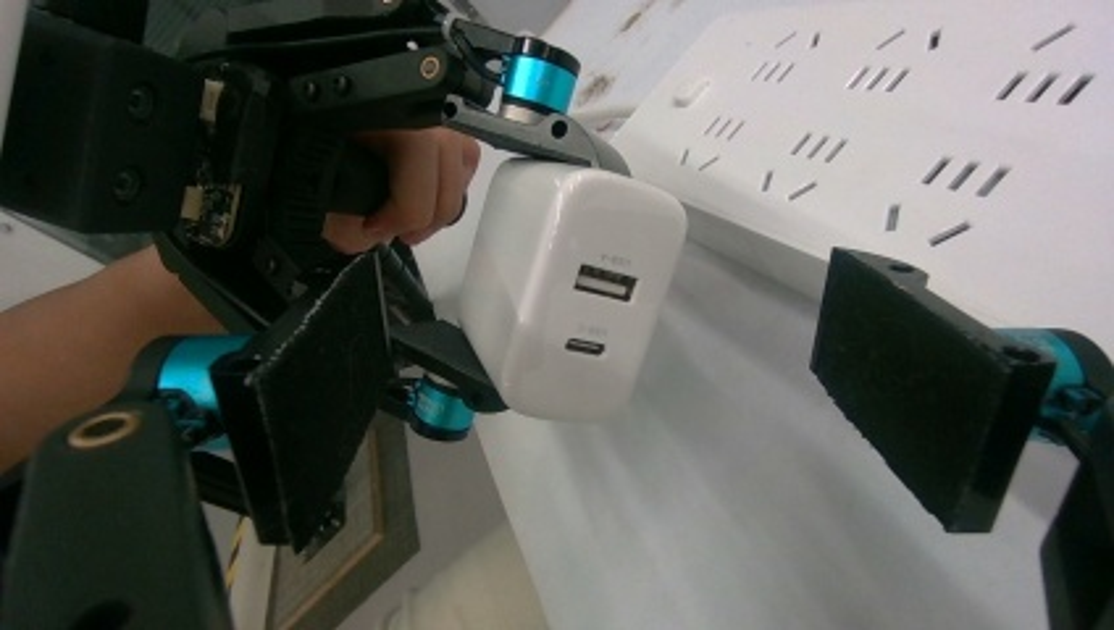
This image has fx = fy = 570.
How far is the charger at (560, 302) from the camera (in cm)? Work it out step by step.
True span ≈ 4.8 cm
Opposite edges: (528, 416), (599, 171)
Span in the image = √((599 − 528)² + (416 − 171)²) = 255 px
Depth = focal length × true span / span in the image = 570 × 4.8 / 255 = 10.7 cm
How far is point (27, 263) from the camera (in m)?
1.404
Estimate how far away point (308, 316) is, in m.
0.081
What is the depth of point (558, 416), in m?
0.112
